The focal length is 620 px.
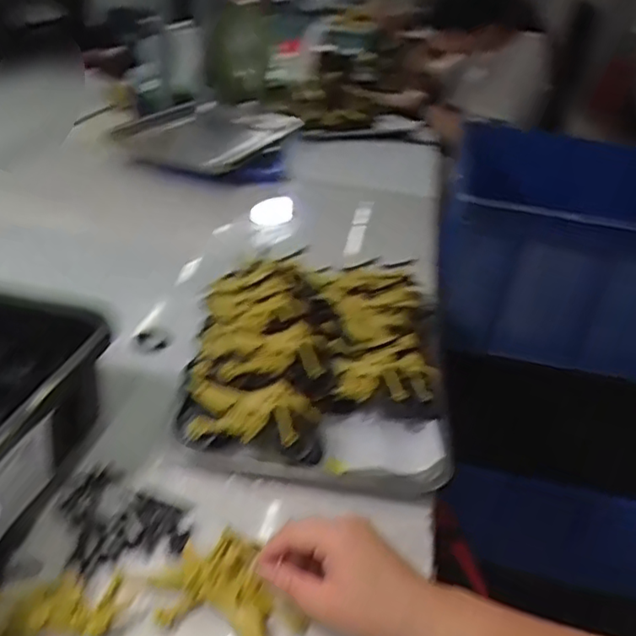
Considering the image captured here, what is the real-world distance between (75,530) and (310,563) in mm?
190

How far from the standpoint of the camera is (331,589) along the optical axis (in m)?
0.395

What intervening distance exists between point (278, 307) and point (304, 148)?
3.104ft

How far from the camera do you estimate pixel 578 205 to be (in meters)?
1.227

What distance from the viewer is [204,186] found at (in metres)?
1.223

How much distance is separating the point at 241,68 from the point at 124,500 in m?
1.454

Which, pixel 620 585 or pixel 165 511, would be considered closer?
pixel 165 511

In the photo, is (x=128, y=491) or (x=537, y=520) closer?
(x=128, y=491)

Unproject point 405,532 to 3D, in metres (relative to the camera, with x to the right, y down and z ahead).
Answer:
(0.072, 0.178, 0.511)

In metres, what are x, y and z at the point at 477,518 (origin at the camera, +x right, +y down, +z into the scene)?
(0.286, 0.358, 1.103)

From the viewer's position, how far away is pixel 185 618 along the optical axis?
0.418 metres

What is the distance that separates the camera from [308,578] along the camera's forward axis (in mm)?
407

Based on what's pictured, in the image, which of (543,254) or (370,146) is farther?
(370,146)

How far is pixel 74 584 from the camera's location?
0.428 meters

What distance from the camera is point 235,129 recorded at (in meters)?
1.429

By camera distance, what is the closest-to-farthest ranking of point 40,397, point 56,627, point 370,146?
point 56,627, point 40,397, point 370,146

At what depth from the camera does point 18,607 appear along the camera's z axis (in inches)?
15.88

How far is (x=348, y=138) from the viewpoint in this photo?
1.524 m

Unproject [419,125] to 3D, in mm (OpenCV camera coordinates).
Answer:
(275, -522, 1670)

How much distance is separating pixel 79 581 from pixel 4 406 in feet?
0.659

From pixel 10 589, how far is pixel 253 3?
60.66 inches

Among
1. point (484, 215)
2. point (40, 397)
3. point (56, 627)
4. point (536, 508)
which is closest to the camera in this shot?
point (56, 627)

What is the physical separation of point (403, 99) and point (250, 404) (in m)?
1.829
